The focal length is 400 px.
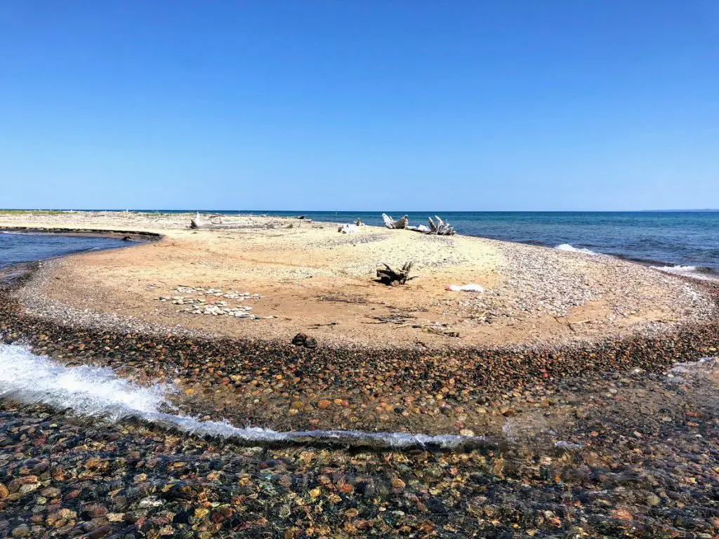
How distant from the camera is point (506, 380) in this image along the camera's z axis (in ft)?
22.0

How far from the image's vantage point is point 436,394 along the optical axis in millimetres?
6148

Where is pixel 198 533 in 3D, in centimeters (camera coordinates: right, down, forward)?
(-136, 222, 337)

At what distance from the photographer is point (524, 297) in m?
11.8

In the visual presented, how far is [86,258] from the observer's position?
1936cm

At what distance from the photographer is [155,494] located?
3.76 m

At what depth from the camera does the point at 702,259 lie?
993 inches

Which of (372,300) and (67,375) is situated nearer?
(67,375)

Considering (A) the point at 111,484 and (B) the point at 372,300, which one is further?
(B) the point at 372,300

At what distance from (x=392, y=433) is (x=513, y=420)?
1.74 m

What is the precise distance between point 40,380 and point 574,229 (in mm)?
64597

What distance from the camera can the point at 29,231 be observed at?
3944 cm

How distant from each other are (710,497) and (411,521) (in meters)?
3.08

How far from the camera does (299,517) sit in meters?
3.60

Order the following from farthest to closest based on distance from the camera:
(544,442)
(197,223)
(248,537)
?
(197,223), (544,442), (248,537)

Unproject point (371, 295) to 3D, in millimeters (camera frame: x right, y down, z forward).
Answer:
(347, 767, 11984)

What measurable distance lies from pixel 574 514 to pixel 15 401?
23.7ft

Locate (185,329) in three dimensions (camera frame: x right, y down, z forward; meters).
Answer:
(-3.84, 1.32, 8.80)

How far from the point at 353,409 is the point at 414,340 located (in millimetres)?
2972

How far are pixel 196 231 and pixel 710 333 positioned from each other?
34243 mm

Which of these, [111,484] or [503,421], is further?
[503,421]

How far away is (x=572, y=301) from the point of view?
38.5 feet

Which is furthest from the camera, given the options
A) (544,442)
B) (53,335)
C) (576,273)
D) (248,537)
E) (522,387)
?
(576,273)
